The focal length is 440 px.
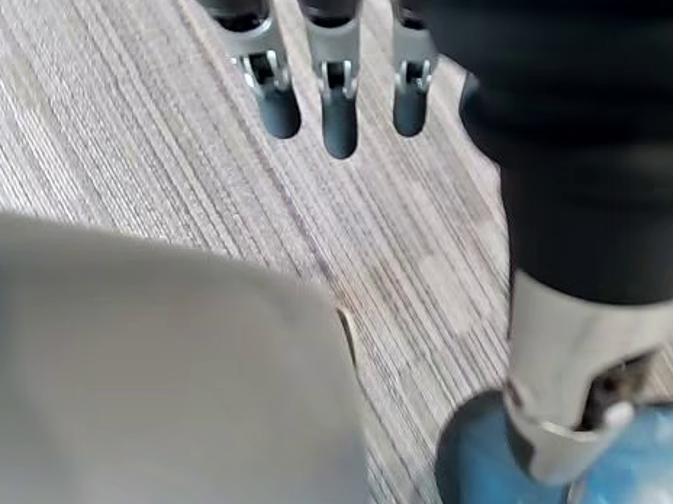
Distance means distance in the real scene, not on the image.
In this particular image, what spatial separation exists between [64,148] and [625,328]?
567 millimetres

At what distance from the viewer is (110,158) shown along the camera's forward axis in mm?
511

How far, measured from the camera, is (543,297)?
0.062 metres

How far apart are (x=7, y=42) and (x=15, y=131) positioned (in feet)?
0.336

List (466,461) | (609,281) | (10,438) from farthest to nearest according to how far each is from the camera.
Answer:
(466,461) → (10,438) → (609,281)

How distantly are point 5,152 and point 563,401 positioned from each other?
0.578 meters

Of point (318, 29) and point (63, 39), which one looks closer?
point (318, 29)

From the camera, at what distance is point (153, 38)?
540 mm

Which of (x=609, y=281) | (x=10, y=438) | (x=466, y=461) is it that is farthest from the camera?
(x=466, y=461)

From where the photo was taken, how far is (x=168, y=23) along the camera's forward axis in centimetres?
54.7

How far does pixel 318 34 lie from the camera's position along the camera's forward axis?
4.75 inches

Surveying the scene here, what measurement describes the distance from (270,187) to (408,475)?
378 millimetres

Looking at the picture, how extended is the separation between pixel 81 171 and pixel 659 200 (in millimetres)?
556

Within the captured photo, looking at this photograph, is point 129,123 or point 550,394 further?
point 129,123

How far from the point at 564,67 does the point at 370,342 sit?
0.510 meters

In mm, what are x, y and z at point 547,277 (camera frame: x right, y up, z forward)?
(30, -4, 60)

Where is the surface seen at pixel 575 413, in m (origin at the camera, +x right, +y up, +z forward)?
(0.041, -0.027, 0.072)

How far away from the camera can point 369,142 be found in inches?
22.87

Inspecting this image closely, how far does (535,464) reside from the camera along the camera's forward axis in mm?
88

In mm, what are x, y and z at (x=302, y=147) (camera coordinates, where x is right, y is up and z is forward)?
(-42, 135, 560)

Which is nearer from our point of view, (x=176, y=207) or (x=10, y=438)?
(x=10, y=438)

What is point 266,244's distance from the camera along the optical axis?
530mm

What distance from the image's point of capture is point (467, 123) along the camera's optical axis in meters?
0.060
